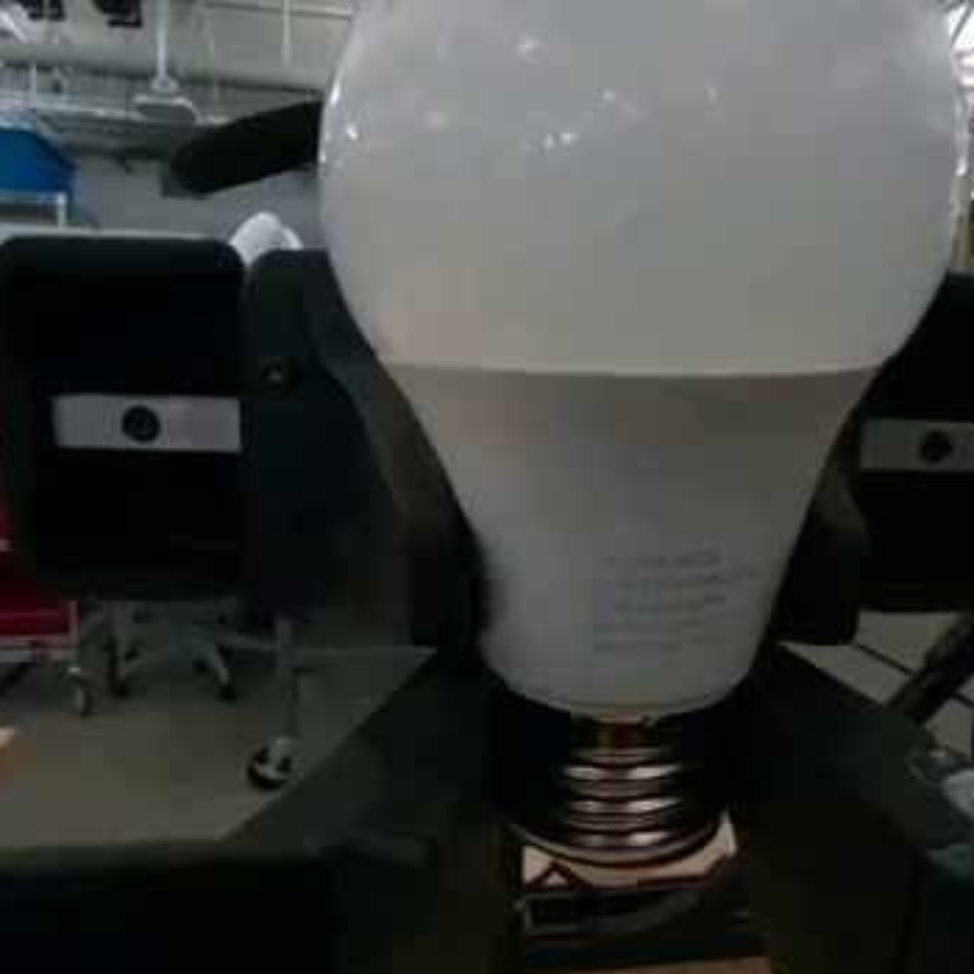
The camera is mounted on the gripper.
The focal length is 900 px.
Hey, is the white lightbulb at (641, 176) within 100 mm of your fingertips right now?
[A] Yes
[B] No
A
